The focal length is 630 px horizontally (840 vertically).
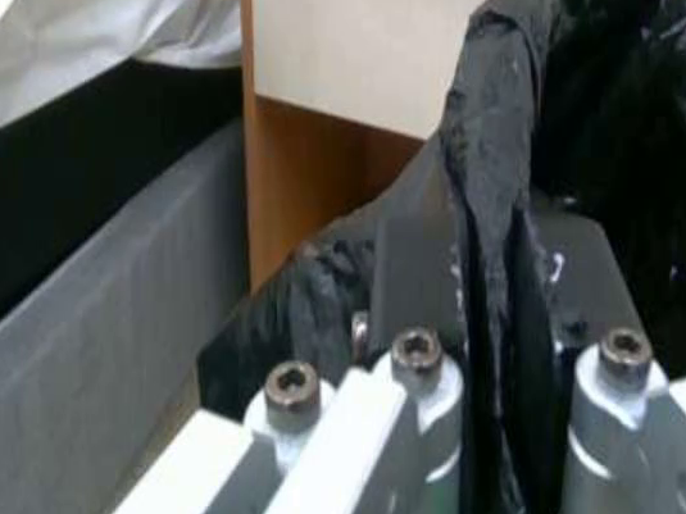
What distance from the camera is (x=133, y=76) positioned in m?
0.61

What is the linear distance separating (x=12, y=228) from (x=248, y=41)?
212 mm

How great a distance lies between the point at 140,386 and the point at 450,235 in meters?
0.61

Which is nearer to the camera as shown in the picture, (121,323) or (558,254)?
(558,254)

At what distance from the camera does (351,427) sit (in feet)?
0.26

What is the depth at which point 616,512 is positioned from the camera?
90 mm

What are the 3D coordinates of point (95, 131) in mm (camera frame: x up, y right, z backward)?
(85, -218, -584)

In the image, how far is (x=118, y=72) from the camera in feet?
1.94

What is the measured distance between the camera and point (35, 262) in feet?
1.79

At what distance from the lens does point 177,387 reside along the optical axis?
74.5 centimetres

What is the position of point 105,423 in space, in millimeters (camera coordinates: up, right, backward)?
(-116, -219, -626)

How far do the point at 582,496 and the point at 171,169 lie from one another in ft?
2.18

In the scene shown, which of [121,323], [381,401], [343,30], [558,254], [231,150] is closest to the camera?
[381,401]

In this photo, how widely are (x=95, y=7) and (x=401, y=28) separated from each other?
218 mm

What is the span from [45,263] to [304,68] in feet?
0.81

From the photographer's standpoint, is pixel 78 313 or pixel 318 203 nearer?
pixel 78 313

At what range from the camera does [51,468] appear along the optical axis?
566 millimetres

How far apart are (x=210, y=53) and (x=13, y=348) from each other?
253 mm

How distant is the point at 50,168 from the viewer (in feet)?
1.78

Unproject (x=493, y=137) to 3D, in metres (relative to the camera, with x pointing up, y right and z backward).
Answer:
(0.019, 0.031, -0.127)

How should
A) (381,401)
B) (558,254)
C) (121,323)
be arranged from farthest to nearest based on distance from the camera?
(121,323) > (558,254) > (381,401)

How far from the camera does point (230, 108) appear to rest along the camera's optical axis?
0.81 m

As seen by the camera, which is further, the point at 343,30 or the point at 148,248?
the point at 148,248
